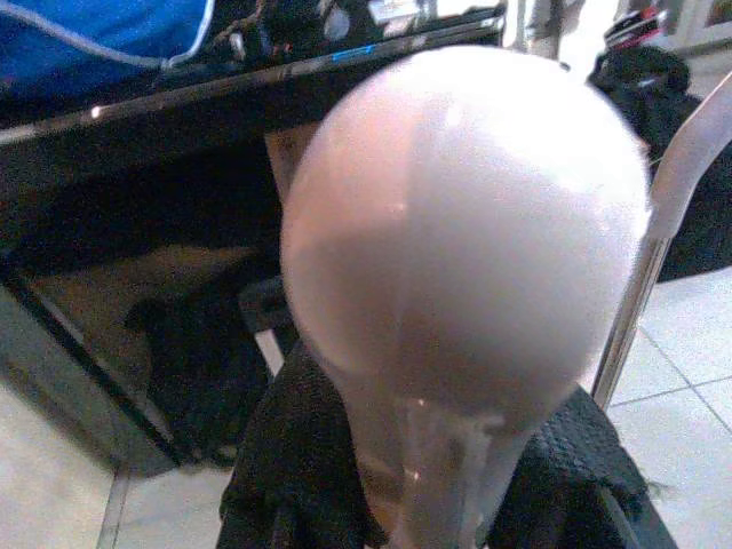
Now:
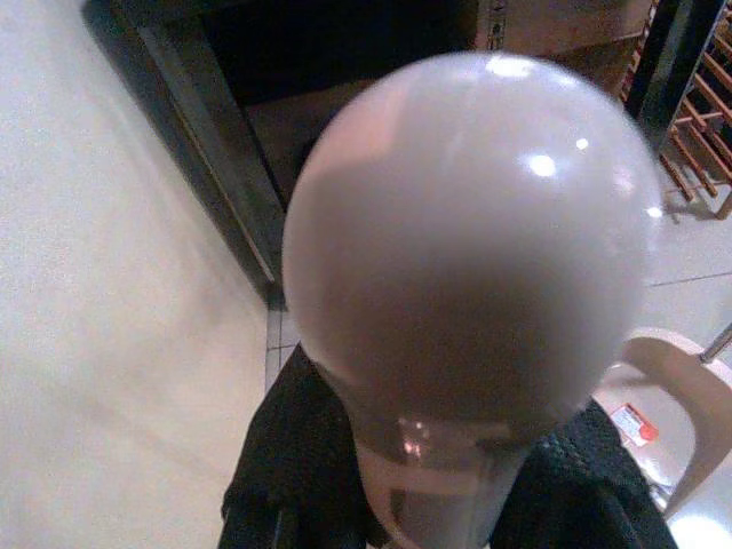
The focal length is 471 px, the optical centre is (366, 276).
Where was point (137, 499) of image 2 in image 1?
out of view
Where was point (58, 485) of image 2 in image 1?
out of view
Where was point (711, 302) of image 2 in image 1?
hidden
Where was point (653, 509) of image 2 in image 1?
on the gripper
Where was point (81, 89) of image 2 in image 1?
out of view
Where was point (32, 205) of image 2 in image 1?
out of view
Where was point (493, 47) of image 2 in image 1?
hidden
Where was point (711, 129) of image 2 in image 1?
hidden
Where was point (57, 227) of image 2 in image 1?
out of view
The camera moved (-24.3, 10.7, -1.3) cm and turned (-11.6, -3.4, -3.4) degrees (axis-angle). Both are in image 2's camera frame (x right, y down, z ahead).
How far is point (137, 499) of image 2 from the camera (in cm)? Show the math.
Match in image 1: out of view, so can't triangulate
Depth ≈ 50.6 cm
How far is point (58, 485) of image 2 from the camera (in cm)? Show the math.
Match in image 1: out of view, so can't triangulate
Depth ≈ 41.0 cm
